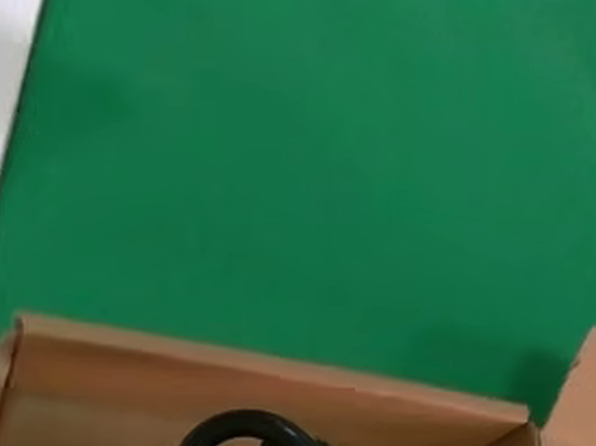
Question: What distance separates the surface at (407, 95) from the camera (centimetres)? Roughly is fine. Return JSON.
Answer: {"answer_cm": 41}

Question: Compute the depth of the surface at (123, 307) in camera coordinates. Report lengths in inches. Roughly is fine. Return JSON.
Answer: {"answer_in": 12}

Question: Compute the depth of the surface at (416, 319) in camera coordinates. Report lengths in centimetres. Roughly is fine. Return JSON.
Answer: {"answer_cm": 35}

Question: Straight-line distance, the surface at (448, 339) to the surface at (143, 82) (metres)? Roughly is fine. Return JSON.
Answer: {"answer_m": 0.17}

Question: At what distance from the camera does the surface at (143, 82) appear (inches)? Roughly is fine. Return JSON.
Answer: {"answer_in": 14}

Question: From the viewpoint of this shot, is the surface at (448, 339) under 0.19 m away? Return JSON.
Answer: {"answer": false}

